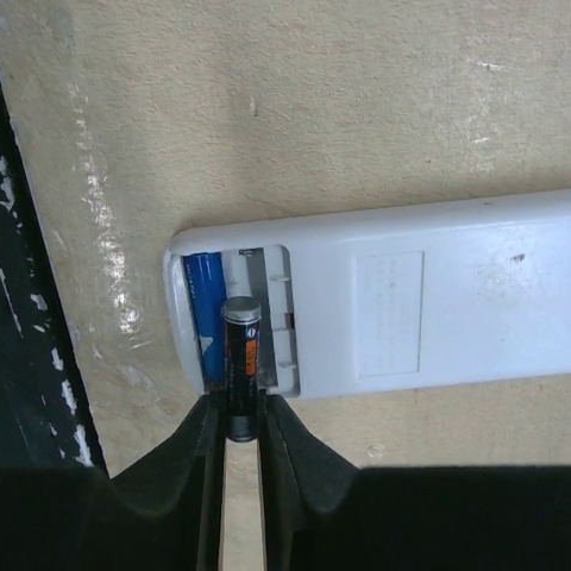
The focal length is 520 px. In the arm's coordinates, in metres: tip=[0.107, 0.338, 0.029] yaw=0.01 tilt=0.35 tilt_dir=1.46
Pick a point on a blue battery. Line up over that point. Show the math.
Blue battery: at (204, 264)
Where the gripper would land: (241, 350)
Offset right in the image ~ -0.010 m
Offset up in the image ~ 0.035 m
Image right, in the arm's axes = (cos(yaw), sin(yaw)) = (cos(0.01), sin(0.01)) = (1.000, 0.010)
Image up, in the arm's axes = (-sin(yaw), cos(yaw)) = (-0.010, 1.000)
Move = offset right * image right + offset up * image up = -0.010 * (1.000, 0.010) + 0.035 * (-0.010, 1.000) = (-0.010, 0.035) m
Goal = tip + move = (0.107, 0.338) + (-0.010, 0.035) = (0.097, 0.373) m
Distance to move = sqrt((-0.010)**2 + 0.035**2) = 0.036 m
Lined up already (within 0.02 m)? 0.036 >= 0.02, so no
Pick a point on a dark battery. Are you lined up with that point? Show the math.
Dark battery: at (242, 308)
Where the gripper would land: (241, 350)
Offset right in the image ~ 0.000 m
Offset up in the image ~ 0.026 m
Image right, in the arm's axes = (cos(yaw), sin(yaw)) = (cos(0.01), sin(0.01)) = (1.000, 0.010)
Image up, in the arm's axes = (-sin(yaw), cos(yaw)) = (-0.010, 1.000)
Move = offset right * image right + offset up * image up = 0.000 * (1.000, 0.010) + 0.026 * (-0.010, 1.000) = (0.000, 0.026) m
Goal = tip + move = (0.107, 0.338) + (0.000, 0.026) = (0.107, 0.364) m
Distance to move = sqrt(0.000**2 + 0.026**2) = 0.026 m
Lined up (within 0.02 m)? 0.026 >= 0.02, so no
